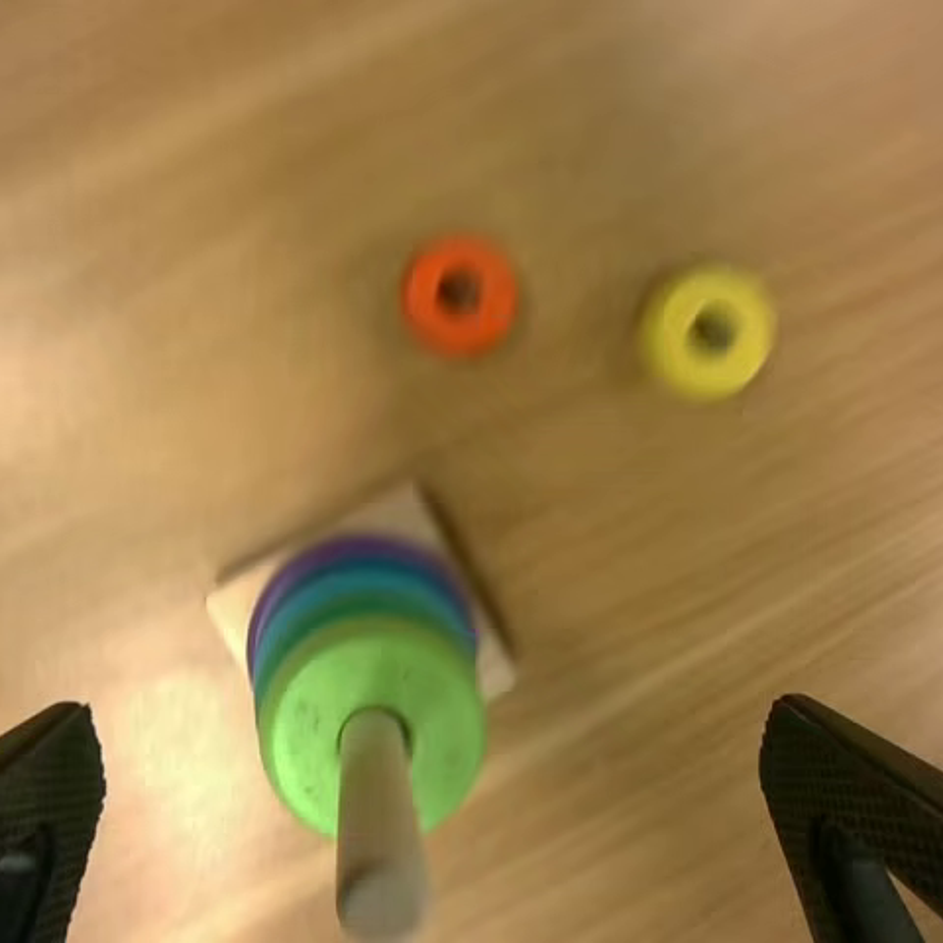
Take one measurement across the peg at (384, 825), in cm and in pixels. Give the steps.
Physical span ~ 1.3 cm
Opposite edges: (338, 825), (417, 825)
Apparent span = 417 - 338 = 79 px
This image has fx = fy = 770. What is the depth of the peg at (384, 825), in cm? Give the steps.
Depth = focal length * physical span / apparent span = 770 * 1.3 / 79 = 12.7 cm
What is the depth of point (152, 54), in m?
0.28
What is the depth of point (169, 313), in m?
0.28
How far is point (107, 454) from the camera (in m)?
0.28
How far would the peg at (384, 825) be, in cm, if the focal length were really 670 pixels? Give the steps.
Depth = focal length * physical span / apparent span = 670 * 1.3 / 79 = 11.0 cm
